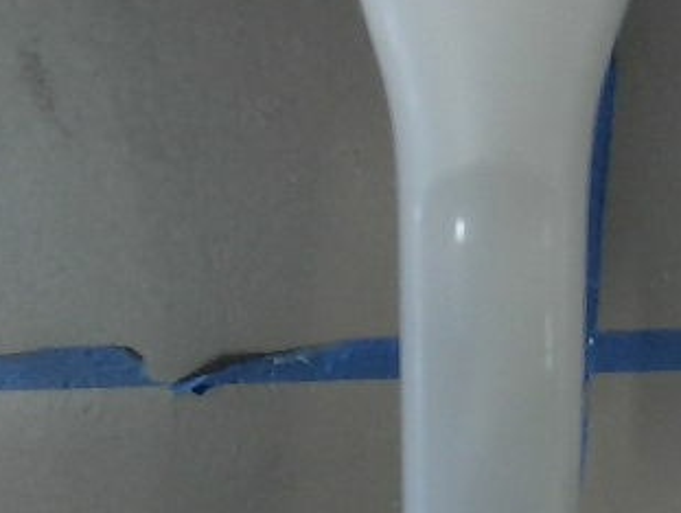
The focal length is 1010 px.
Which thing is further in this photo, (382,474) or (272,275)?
(382,474)

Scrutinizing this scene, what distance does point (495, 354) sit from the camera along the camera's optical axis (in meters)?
0.12

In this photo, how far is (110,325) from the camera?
0.20 metres

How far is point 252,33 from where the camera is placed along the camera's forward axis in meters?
0.17

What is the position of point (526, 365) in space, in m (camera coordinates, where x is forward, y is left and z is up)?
(0.126, -0.023, -0.014)

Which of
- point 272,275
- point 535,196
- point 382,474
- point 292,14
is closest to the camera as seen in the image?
point 535,196

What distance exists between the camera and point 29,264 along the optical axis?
0.633 feet

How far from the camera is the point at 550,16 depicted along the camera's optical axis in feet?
0.39

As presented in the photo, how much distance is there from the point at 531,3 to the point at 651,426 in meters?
0.12

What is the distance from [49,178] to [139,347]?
1.48 inches

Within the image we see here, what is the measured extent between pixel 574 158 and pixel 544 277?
0.051 ft

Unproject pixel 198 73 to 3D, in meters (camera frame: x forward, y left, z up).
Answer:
(0.173, 0.024, 0.031)

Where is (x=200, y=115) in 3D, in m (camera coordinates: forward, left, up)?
(0.177, 0.024, 0.024)

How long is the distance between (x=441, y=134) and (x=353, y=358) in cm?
8.5

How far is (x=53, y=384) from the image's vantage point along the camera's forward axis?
0.676ft

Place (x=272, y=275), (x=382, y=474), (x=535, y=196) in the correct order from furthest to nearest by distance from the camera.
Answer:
(x=382, y=474) → (x=272, y=275) → (x=535, y=196)

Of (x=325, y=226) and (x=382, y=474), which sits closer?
(x=325, y=226)

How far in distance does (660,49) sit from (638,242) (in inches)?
1.44

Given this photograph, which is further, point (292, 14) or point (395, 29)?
point (292, 14)

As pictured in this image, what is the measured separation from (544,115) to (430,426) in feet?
0.14

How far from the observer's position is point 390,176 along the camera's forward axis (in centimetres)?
18.0

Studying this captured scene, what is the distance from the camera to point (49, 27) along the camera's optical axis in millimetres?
171

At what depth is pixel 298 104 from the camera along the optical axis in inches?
6.89
